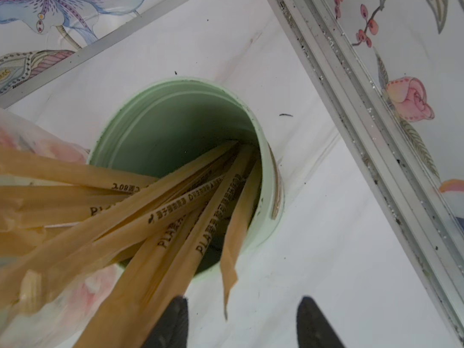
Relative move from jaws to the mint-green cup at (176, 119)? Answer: 4.7 cm to the left, 1.5 cm up, 13.2 cm forward
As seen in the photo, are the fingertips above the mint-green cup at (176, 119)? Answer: no
